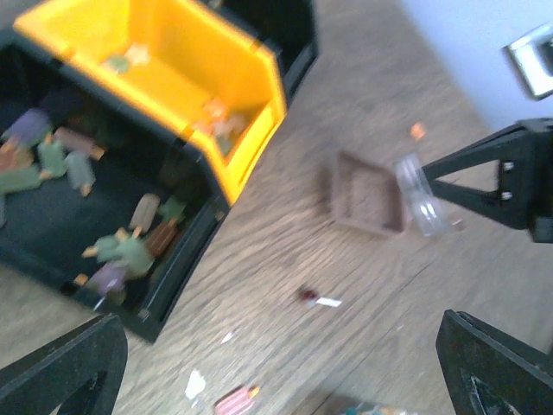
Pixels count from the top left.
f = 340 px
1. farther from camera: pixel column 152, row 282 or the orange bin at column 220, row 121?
That would be the orange bin at column 220, row 121.
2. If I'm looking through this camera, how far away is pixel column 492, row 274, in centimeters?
Pixel column 492, row 274 sits about 44.8 cm away.
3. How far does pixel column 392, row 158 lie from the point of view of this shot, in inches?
It's 17.5 in away.
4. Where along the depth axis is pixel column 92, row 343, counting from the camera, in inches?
Around 3.1 in.
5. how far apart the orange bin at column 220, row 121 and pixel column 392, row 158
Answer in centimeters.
23.4 cm or so.
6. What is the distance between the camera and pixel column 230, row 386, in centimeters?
Looks like 26.1 cm.
